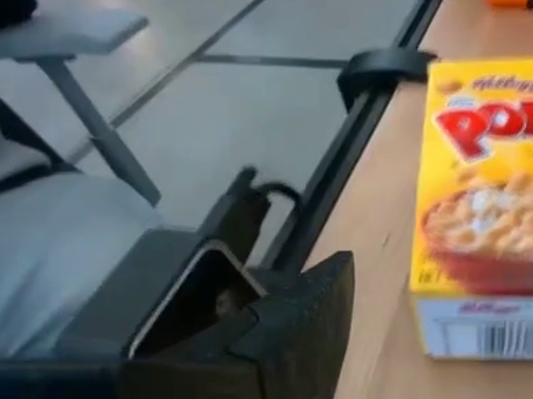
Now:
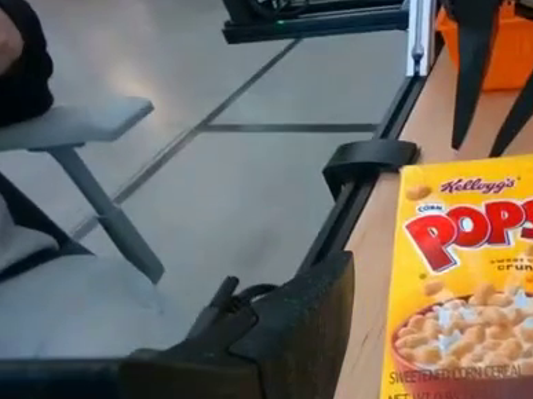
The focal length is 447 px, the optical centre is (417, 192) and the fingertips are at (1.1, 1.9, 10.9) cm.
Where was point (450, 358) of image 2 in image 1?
[486, 240]
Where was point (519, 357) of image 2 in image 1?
out of view
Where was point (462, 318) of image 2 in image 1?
[496, 204]
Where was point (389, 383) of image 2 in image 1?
[419, 262]
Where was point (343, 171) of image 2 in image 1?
[359, 80]
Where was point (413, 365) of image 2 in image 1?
[445, 247]
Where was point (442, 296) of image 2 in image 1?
[476, 182]
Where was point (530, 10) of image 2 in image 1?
out of view
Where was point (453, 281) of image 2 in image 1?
[487, 169]
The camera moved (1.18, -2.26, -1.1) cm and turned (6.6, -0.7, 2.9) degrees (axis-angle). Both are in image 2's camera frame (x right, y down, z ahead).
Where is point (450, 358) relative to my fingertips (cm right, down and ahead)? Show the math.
Same point in image 1: (486, 240)
Lens distortion: small
Without the rotation = (486, 240) rotated by (-6.6, 0.7, -2.9) degrees = (497, 289)
Shift in y = 289 - 358 = -69 px
Pixels from centre = 289 - 192 = 97 px
Depth = (focal length * move down - pixels from centre * move ahead) / shift = (447 * (-2.26) - 97 * (-1.1)) / (-69) = (-1010.22 - (-106.7)) / (-69) = -903.52 / (-69) = 13.1 cm
Right of the camera = (x - centre x) * depth / focal length = (450 - 417) * 13.1 / 447 = 1.0 cm
Down from the camera = (y - centre y) * depth / focal length = (358 - 192) * 13.1 / 447 = 4.9 cm
From the fingertips = (right, down, depth) - fingertips = (1.0, 4.9, 13.1) - (1.1, 1.9, 10.9) = (-0.1, 3.0, 2.2) cm
Is that point where the fingertips would close? no
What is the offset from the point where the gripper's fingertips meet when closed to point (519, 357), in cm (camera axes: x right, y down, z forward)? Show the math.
Same point in image 1: out of view, so can't triangulate
Estimated depth ~ 13.0 cm
Right of the camera = (x - centre x) * depth / focal length = (519 - 417) * 13.0 / 447 = 3.0 cm
Down from the camera = (y - centre y) * depth / focal length = (357 - 192) * 13.0 / 447 = 4.8 cm
From the fingertips = (right, down, depth) - fingertips = (3.0, 4.8, 13.0) - (1.1, 1.9, 10.9) = (1.9, 2.9, 2.1) cm
Is that point where the fingertips would close? no
